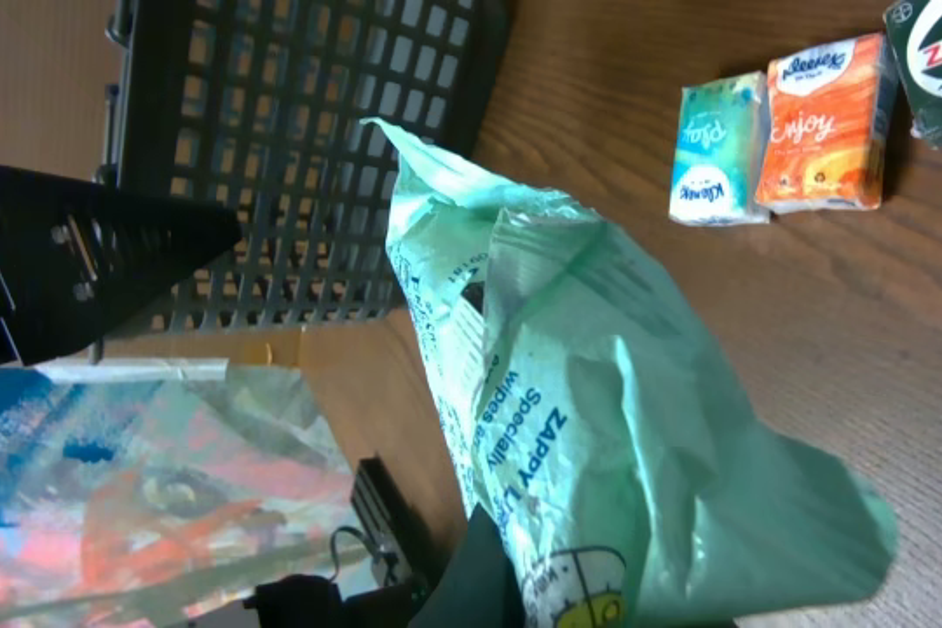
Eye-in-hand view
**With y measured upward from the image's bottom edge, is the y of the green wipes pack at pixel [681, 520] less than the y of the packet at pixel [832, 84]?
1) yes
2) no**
1

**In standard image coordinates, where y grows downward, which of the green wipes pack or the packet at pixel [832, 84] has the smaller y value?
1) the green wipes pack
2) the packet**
2

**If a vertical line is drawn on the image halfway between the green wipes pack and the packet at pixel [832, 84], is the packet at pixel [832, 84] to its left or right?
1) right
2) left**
1

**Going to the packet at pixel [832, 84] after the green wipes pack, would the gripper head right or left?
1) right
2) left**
1

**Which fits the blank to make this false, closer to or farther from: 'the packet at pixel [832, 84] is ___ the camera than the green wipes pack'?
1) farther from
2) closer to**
2

